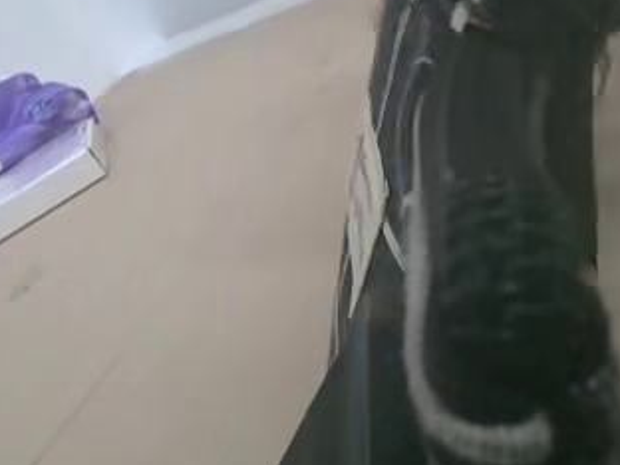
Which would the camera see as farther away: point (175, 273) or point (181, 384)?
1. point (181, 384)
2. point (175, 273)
2
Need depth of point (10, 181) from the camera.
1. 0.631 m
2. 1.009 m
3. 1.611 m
1
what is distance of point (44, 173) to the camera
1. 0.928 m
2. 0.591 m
2
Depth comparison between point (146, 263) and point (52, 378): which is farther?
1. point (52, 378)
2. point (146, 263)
2
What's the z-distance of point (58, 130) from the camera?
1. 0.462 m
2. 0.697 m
2
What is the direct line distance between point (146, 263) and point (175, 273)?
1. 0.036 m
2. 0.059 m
1
